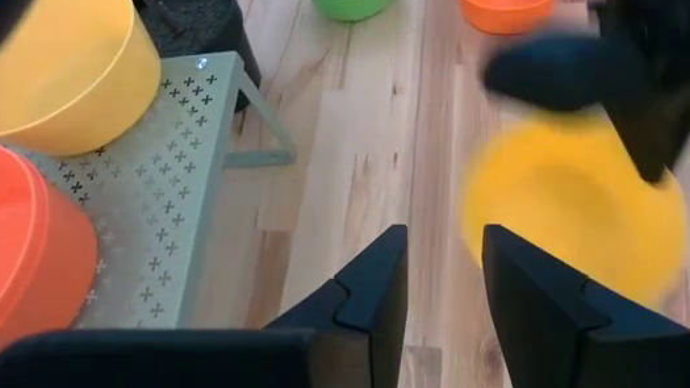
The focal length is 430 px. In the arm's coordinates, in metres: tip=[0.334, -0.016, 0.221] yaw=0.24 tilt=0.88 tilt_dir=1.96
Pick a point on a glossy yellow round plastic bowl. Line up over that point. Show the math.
Glossy yellow round plastic bowl: pixel (74, 67)
Spot straight below the gripper: (481, 356)
Gap right in the picture ≈ -0.261 m
Gap up in the picture ≈ 0.172 m
Picture right, in the arm's axes = (cos(yaw), sin(yaw)) = (cos(0.24), sin(0.24)) = (0.971, 0.238)
Picture up, in the arm's axes = (-sin(yaw), cos(yaw)) = (-0.238, 0.971)
Move = gap right × picture right + gap up × picture up = -0.261 × (0.971, 0.238) + 0.172 × (-0.238, 0.971) = (-0.294, 0.105) m
New position = tip + move = (0.334, -0.016) + (-0.294, 0.105) = (0.040, 0.089) m
Length of the move = √((-0.294)² + 0.105²) = 0.312 m
Lined up already (within 0.02 m)? 0.312 ≥ 0.02, so no
